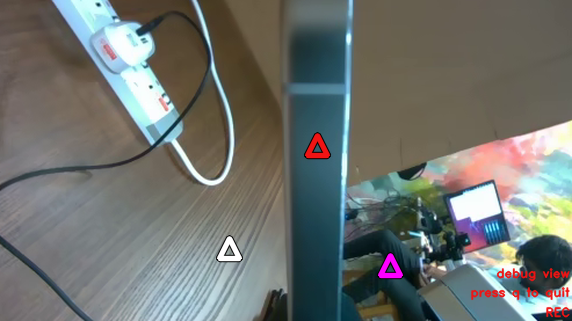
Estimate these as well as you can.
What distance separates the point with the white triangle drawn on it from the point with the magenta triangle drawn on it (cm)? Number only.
131.6
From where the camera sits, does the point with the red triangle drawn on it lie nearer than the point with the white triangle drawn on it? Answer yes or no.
yes
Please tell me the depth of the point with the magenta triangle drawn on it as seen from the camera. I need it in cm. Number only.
171.0
